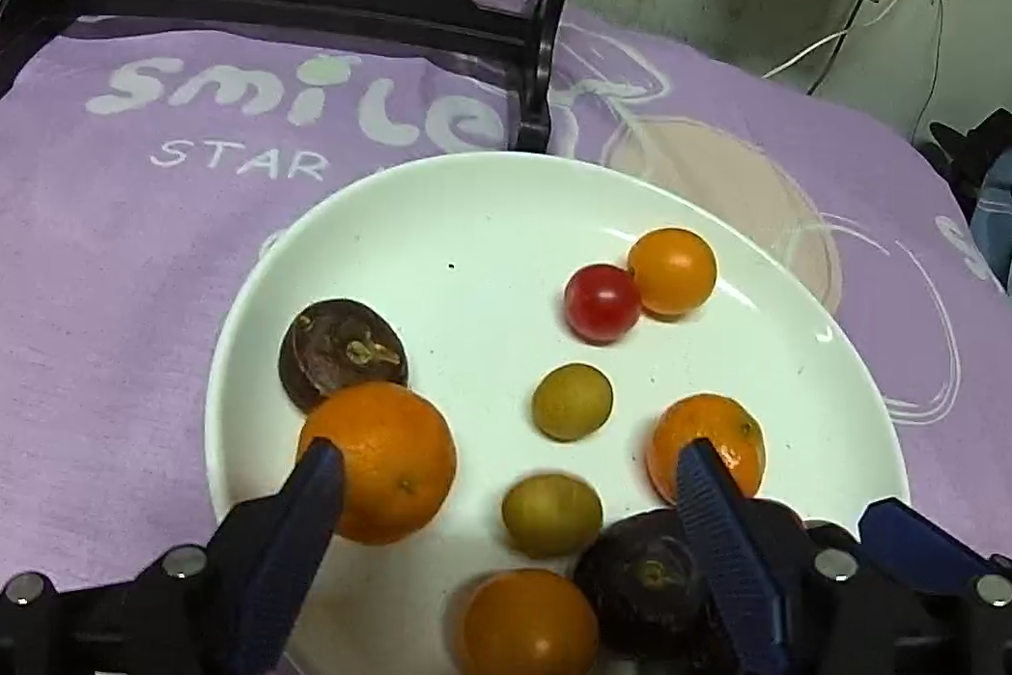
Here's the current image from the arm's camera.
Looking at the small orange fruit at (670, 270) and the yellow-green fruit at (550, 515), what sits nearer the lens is the yellow-green fruit.
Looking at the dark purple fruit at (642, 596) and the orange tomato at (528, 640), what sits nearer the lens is the orange tomato.
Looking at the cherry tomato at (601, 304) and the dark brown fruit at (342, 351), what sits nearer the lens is the dark brown fruit.
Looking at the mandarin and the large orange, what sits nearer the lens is the large orange.
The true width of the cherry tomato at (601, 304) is 3 centimetres.
